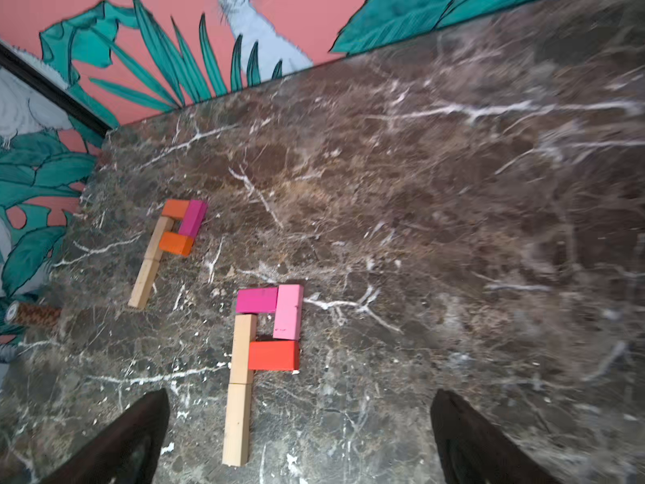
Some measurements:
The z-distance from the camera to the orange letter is 44.8 centimetres.
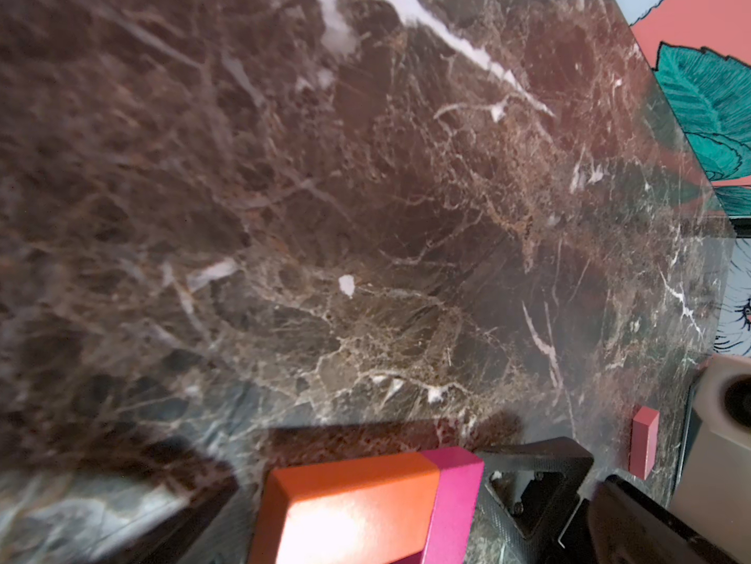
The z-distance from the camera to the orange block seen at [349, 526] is 10.7 centimetres.
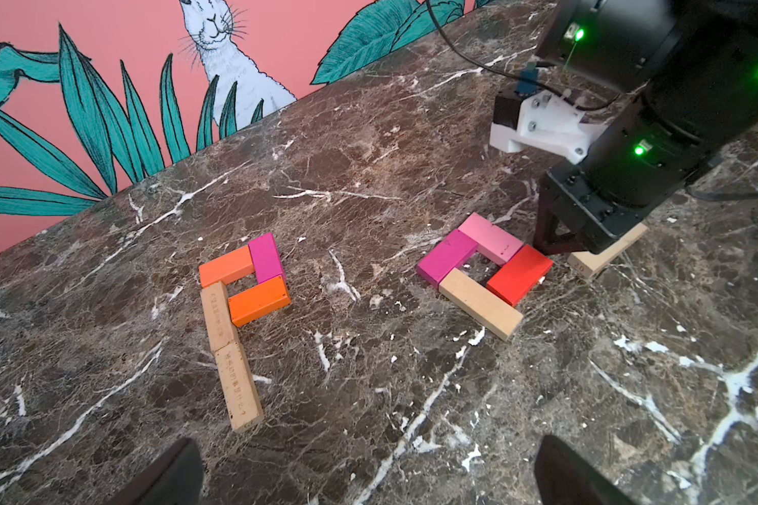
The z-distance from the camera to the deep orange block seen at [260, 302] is 35.5 centimetres.
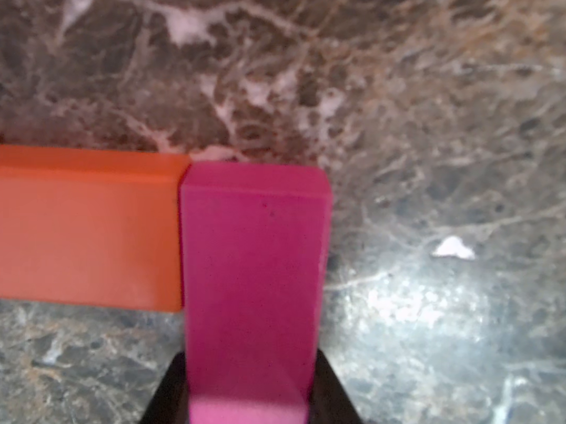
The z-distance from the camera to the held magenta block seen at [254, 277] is 7.0 centimetres.
